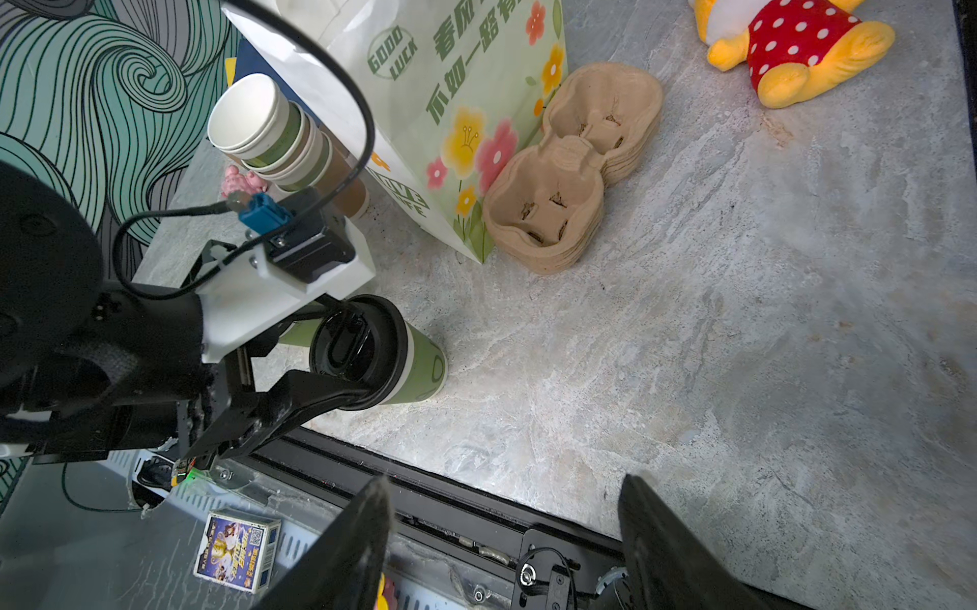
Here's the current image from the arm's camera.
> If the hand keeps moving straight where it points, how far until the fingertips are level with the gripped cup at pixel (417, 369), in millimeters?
Close to 190 mm.
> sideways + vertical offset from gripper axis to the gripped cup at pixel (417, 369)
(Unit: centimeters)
Move the gripper 7.4 cm left and 10.4 cm down.
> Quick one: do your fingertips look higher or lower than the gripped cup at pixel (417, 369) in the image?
The fingertips are lower in the image.
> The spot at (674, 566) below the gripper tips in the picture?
Yes.
